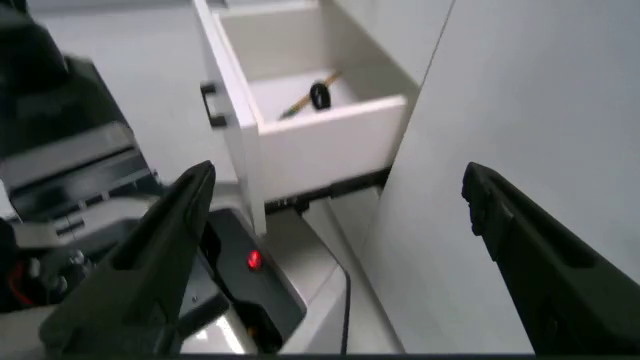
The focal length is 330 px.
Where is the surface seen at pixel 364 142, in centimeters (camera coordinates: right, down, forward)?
(6.3, -5.0, 45.0)

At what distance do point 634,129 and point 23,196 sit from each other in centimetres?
55.5

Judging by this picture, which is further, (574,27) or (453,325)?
(453,325)

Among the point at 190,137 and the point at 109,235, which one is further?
the point at 190,137

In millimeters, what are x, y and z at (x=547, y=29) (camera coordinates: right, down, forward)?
(165, -108, 233)

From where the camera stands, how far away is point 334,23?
2.007ft

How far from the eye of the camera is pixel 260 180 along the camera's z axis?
0.42 meters

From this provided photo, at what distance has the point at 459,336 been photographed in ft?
1.40

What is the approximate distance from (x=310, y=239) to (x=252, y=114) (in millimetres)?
312

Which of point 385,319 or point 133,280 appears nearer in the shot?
point 133,280

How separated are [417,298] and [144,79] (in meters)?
0.98

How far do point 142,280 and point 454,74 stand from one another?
13.20 inches

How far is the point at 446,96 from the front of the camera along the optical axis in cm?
34.7

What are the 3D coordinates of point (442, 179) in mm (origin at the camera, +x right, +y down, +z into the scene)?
(148, 1, 390)

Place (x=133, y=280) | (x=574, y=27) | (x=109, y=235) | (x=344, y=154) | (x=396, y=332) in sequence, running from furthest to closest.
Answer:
(x=396, y=332) → (x=344, y=154) → (x=109, y=235) → (x=574, y=27) → (x=133, y=280)

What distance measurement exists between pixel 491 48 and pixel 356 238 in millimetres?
504

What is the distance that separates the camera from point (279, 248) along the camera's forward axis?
1.931 feet

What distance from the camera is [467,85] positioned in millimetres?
316

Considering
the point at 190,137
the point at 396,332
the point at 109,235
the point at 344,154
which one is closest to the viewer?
the point at 109,235

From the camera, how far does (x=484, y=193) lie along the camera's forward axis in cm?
11.0

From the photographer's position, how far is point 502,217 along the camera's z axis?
0.10 metres

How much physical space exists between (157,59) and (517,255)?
118.0 cm

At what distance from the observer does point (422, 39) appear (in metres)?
0.36
